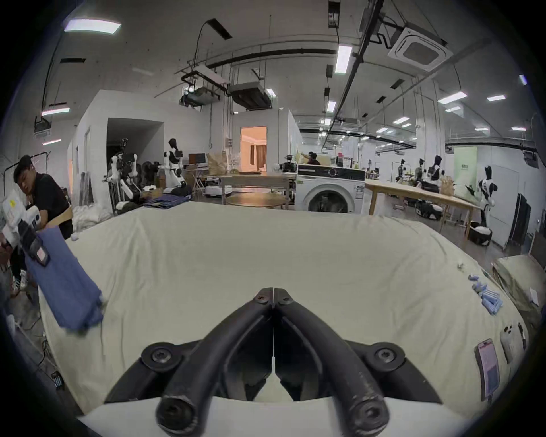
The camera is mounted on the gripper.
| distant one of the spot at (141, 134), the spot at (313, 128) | spot at (313, 128) |
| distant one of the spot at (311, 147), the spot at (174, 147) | spot at (311, 147) |
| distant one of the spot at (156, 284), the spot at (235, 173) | spot at (235, 173) |
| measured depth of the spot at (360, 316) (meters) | 0.25 |
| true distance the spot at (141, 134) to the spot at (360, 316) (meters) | 6.60 |
